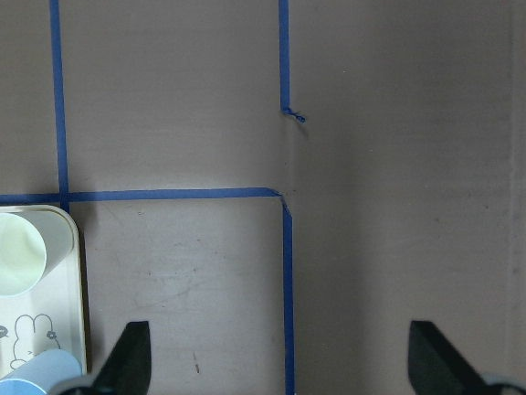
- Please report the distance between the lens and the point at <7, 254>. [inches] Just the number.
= 17.2
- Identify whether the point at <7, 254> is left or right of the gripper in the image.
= left
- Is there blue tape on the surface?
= Yes, there is.
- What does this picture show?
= A grey-brown surface marked with lines of blue tape, with a white tray and two cups at the lower left and dark gripper fingers at the bottom edge.
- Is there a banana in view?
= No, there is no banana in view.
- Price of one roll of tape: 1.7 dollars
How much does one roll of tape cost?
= 1.7 dollars
